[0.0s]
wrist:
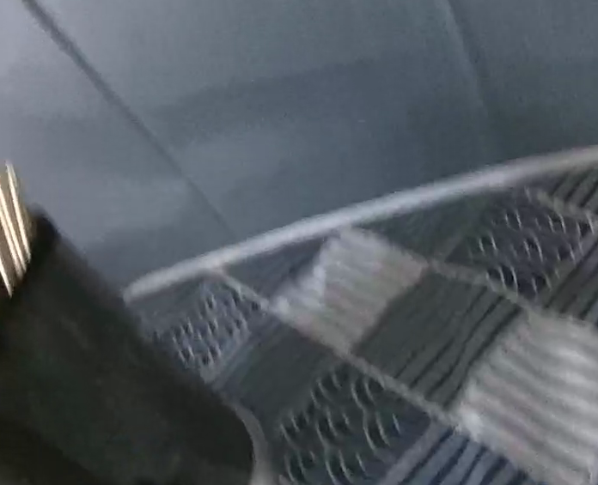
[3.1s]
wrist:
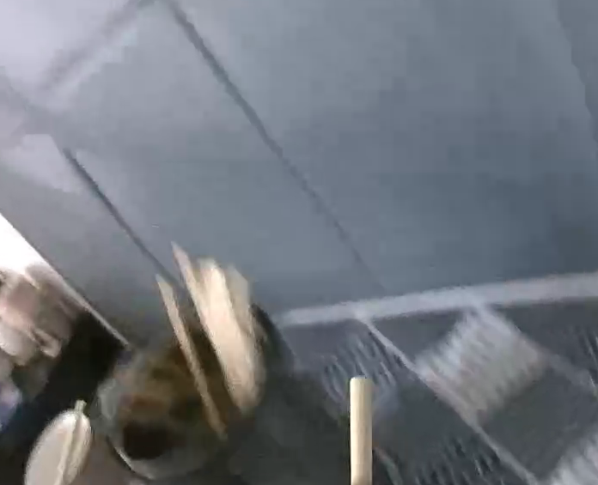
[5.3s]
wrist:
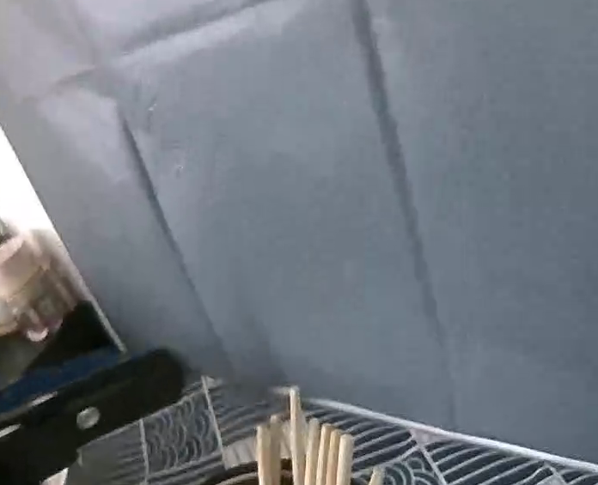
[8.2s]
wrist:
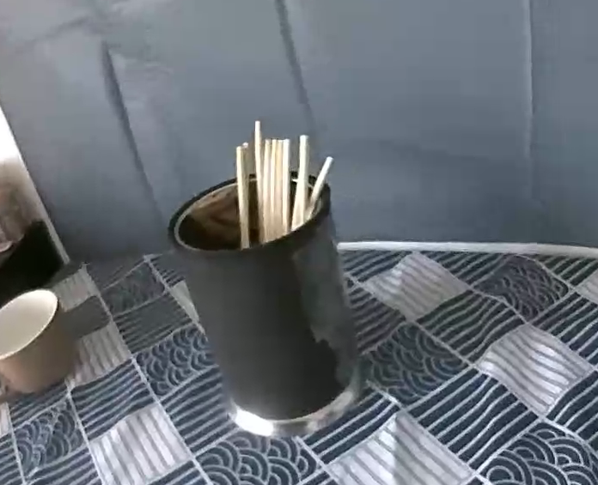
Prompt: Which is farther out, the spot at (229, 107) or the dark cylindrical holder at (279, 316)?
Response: the spot at (229, 107)

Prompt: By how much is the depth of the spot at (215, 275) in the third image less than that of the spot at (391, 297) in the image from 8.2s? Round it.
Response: 4in

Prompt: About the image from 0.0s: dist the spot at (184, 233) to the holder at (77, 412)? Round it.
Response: 9in

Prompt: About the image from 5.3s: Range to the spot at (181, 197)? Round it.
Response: 14in

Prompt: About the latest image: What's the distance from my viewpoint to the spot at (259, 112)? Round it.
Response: 20in

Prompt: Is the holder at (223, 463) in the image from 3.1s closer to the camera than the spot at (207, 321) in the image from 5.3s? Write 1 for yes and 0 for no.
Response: 1

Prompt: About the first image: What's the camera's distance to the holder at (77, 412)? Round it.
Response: 7in

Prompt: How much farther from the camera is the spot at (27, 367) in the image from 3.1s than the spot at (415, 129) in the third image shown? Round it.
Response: 16in

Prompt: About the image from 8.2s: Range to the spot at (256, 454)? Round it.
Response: 15in

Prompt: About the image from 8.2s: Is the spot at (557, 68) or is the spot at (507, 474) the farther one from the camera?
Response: the spot at (557, 68)

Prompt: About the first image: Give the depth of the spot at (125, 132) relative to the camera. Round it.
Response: 13in

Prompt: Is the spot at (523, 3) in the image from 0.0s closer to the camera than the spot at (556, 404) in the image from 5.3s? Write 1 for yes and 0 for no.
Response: 1

